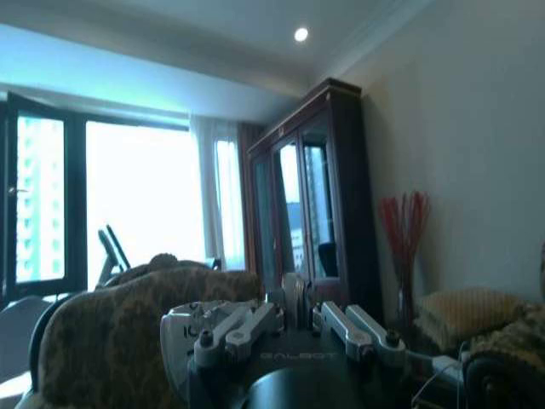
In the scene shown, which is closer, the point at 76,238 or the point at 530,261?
the point at 530,261

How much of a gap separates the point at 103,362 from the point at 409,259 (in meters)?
1.929

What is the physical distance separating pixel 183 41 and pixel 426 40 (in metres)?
2.054

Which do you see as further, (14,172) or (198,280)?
(14,172)

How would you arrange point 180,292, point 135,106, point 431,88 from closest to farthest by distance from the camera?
point 180,292 → point 431,88 → point 135,106

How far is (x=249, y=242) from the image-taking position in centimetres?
353.8

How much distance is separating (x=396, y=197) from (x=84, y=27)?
2705mm

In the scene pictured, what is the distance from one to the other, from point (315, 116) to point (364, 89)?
1.670 feet

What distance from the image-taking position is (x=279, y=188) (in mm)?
3081

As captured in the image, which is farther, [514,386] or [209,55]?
[209,55]

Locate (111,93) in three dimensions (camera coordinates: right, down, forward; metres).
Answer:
(-1.675, -0.869, 2.803)

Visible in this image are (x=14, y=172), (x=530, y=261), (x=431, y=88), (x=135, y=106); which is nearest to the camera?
(x=530, y=261)

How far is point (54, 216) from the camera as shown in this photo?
2729mm

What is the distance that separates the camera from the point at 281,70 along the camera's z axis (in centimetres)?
307.0

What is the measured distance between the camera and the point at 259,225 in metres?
3.501

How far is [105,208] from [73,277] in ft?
1.944

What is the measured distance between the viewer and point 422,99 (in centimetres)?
211.5

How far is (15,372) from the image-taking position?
82.50 inches

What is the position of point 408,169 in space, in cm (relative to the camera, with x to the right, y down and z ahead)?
(106.7, -22.5, 222.2)

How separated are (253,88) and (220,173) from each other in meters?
0.982

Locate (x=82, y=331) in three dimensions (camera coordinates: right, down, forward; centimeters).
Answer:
(-75.2, 36.1, 106.5)

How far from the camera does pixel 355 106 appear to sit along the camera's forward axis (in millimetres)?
2524

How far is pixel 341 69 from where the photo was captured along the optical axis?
2.823m
